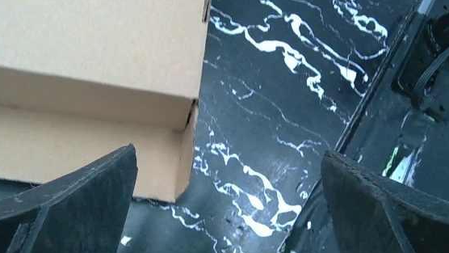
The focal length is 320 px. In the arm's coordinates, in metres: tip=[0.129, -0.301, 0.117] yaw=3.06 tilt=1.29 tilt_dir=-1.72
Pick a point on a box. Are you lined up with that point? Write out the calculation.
Box: pixel (94, 9)
Where the gripper would land, going straight down: (194, 194)
Error right in the picture ≈ -0.083 m
Error up in the picture ≈ 0.107 m
Picture right, in the arm's axes = (cos(yaw), sin(yaw)) = (cos(3.06), sin(3.06)) = (-0.997, 0.082)
Picture up, in the arm's axes = (-sin(yaw), cos(yaw)) = (-0.082, -0.997)
Move = error right × picture right + error up × picture up = -0.083 × (-0.997, 0.082) + 0.107 × (-0.082, -0.997) = (0.074, -0.113) m
Target = tip + move = (0.129, -0.301) + (0.074, -0.113) = (0.203, -0.414) m
Length of the move = √(0.074² + (-0.113)²) = 0.135 m
Lined up (within 0.02 m)? 0.135 ≥ 0.02, so no
